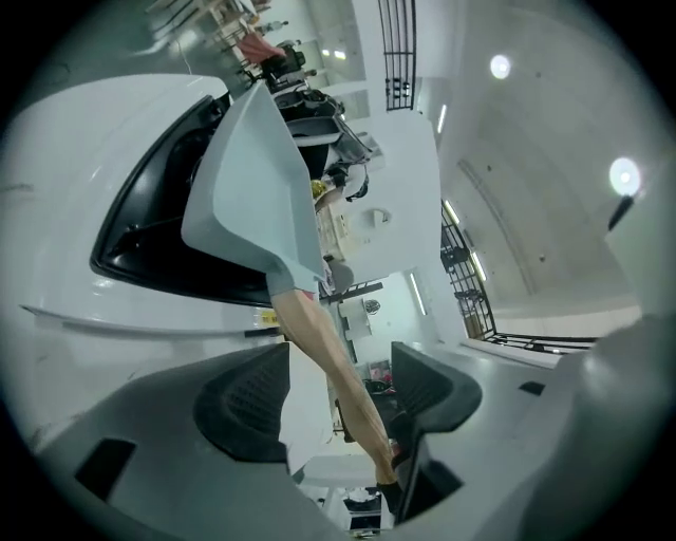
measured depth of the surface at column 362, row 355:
4.10 m
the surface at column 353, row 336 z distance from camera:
4.21 m
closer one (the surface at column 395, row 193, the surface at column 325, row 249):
the surface at column 325, row 249
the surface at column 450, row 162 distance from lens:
4.82 m
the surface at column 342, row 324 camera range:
4.30 m
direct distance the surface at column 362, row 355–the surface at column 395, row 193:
4.04 m
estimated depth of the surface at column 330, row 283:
1.90 m
